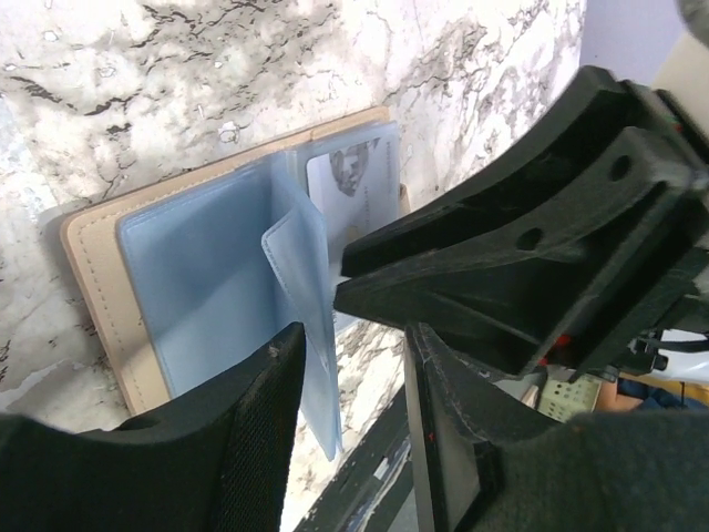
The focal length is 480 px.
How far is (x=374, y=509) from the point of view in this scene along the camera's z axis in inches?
13.77

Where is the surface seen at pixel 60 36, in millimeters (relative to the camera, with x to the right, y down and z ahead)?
(-70, -55, 118)

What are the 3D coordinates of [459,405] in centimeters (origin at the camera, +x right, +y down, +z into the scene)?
(1.8, 2.4, 8.1)

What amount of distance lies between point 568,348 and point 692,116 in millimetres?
89

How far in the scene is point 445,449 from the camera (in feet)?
0.231

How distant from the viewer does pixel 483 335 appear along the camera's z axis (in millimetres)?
189

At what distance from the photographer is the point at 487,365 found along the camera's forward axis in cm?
18.7

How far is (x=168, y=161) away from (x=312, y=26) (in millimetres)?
81

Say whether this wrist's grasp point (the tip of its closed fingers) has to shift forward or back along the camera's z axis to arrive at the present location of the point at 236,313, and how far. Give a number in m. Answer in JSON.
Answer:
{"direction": "forward", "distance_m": 0.029}

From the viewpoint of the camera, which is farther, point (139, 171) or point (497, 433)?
point (139, 171)

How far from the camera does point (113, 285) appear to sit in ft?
0.456

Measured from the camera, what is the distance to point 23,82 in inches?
4.49

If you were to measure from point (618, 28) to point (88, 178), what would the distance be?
62.1 cm

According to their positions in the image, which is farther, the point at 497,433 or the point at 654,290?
the point at 654,290

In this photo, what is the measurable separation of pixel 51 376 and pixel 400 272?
4.42 inches

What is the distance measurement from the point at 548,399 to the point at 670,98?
756 millimetres

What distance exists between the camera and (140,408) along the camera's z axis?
0.155 m

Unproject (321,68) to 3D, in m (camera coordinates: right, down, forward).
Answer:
(-0.013, -0.080, 0.195)

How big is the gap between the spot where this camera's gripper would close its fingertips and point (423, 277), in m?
0.038

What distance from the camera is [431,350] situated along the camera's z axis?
4.45 inches

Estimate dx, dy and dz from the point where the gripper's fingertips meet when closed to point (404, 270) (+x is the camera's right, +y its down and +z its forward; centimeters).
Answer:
(1.8, -1.9, 2.6)

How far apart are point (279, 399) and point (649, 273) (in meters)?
0.117

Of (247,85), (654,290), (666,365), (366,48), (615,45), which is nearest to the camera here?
(654,290)

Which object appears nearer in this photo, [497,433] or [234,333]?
[497,433]

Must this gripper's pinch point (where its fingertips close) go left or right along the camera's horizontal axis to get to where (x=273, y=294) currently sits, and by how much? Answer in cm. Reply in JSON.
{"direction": "left", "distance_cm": 3.2}

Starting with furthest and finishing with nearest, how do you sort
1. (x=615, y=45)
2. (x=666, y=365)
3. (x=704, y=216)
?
(x=615, y=45) → (x=666, y=365) → (x=704, y=216)

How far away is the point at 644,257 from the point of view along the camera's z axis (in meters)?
0.142
